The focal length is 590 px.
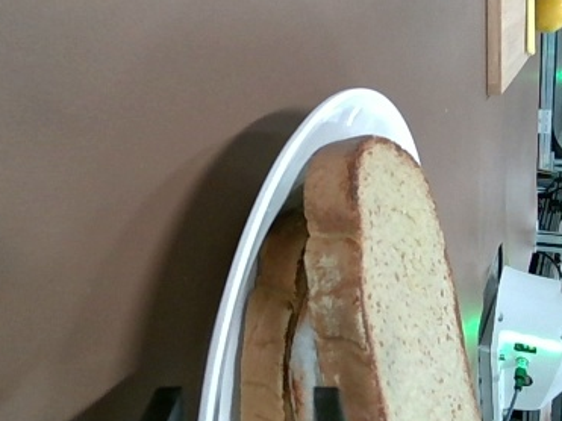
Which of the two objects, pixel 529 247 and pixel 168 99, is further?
pixel 529 247

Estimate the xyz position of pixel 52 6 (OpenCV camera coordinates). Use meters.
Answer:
(-0.053, -0.047, 0.135)

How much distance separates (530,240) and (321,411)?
1.276 m

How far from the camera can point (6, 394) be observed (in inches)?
5.19

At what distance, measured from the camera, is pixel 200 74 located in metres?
0.188

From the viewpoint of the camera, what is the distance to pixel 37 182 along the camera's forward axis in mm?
135

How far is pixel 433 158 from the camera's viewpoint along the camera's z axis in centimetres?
46.9

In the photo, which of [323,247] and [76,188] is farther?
[323,247]

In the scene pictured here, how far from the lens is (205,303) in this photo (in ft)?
0.653

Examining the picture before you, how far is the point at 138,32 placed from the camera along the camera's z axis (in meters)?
0.161

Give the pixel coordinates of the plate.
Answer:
[296, 168]

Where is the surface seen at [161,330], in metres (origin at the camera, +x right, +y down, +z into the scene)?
(-0.036, 0.037, 0.179)

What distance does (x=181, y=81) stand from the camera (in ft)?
0.587

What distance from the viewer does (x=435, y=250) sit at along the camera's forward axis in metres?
0.248

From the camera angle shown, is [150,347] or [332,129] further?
[332,129]

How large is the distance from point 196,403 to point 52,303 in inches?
3.02

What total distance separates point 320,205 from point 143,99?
0.063 meters

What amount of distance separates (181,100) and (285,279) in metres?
0.069
